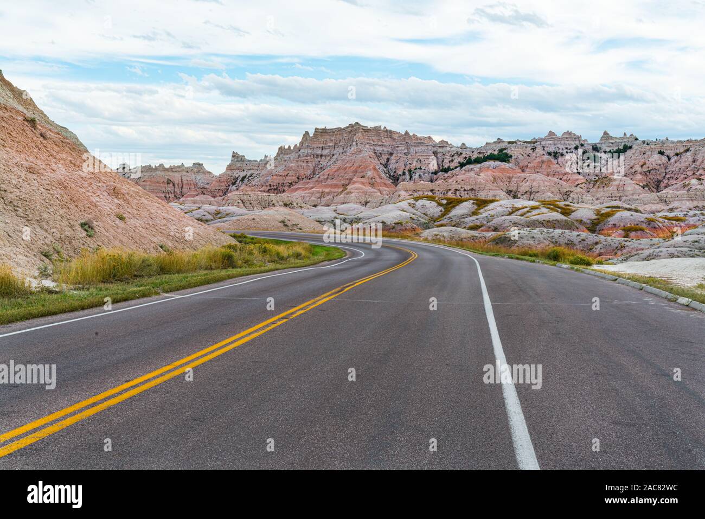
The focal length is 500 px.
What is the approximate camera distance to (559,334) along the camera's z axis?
8.87m

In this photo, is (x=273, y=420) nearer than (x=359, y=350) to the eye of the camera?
Yes

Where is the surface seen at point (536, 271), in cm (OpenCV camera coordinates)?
(830, 54, 2245)

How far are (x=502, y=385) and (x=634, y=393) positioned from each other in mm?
1448

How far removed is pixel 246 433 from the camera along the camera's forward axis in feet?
14.4

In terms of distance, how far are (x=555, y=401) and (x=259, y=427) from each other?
3150mm

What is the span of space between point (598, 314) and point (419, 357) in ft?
19.6

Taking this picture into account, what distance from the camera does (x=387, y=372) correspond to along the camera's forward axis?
6.34 m

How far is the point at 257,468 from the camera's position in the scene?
3814 millimetres

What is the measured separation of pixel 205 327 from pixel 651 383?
7004 mm

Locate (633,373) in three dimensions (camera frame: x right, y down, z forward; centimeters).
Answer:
(366, 149, 648)

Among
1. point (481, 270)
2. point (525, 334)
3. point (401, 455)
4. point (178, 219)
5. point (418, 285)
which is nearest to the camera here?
point (401, 455)

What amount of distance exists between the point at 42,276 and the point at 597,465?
15851 millimetres

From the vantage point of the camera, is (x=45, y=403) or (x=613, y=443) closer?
(x=613, y=443)

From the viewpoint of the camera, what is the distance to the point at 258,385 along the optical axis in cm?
572

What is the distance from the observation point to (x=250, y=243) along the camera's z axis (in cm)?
3897

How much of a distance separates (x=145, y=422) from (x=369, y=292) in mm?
10050

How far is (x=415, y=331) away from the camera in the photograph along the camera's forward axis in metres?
8.93

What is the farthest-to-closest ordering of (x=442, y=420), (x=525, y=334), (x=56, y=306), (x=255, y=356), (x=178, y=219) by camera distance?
1. (x=178, y=219)
2. (x=56, y=306)
3. (x=525, y=334)
4. (x=255, y=356)
5. (x=442, y=420)

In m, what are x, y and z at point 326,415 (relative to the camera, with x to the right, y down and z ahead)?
(-0.25, 1.52, 4.84)

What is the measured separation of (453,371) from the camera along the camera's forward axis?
6.43 meters

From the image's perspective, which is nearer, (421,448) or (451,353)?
(421,448)
